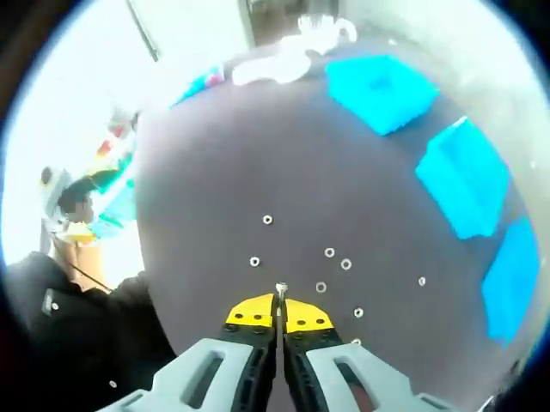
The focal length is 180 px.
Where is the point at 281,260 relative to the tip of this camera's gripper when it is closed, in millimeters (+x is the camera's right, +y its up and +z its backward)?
(-14, 11, -35)

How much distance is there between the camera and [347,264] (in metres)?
0.15

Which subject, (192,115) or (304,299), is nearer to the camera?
(304,299)

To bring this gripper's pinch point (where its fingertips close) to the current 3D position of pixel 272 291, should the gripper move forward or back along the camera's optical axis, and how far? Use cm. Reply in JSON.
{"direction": "forward", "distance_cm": 2.7}

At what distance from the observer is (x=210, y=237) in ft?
0.58

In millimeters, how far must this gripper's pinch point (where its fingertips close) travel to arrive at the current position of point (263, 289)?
44

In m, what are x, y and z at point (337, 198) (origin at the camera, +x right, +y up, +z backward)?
(0.053, 0.013, -0.176)

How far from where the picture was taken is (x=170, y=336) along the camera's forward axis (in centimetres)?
14.4

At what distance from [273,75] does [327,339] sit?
35.5cm

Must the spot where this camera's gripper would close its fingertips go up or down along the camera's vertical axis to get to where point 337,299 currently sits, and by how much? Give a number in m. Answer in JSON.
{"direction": "down", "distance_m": 0.023}

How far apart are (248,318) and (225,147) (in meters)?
0.20

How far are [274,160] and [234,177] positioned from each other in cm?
4.9

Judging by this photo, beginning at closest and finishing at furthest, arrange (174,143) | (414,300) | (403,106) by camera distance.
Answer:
1. (414,300)
2. (403,106)
3. (174,143)

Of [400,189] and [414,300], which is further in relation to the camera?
[400,189]

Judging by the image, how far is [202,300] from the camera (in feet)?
0.51

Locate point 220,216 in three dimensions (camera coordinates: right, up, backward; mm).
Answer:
(-67, -5, -184)

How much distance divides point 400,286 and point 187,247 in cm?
22.4

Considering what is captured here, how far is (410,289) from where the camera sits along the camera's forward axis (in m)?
0.14

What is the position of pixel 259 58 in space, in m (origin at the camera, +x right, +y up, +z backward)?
(-0.058, 0.350, -0.303)

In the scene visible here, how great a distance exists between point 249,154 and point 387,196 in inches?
6.39

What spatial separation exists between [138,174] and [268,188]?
23.4 centimetres

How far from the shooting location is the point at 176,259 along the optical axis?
174 mm

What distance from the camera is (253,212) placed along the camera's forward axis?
181mm

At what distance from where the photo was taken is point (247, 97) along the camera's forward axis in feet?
0.81

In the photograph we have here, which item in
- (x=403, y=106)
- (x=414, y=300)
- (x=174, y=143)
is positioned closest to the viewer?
(x=414, y=300)

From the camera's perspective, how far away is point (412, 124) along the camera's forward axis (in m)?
0.20
